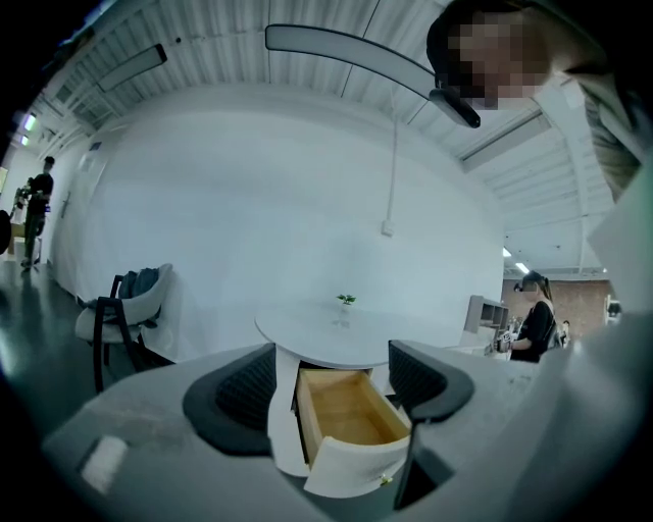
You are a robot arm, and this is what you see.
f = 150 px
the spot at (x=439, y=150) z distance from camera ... 122.4 centimetres
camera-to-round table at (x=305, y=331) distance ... 43.2 centimetres
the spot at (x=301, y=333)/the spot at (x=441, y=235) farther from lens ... The spot at (x=441, y=235)
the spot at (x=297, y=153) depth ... 90.0 centimetres
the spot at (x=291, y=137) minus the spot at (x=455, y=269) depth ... -26.9 centimetres
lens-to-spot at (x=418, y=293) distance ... 105.5 centimetres
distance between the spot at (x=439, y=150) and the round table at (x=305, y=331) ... 204.3 centimetres
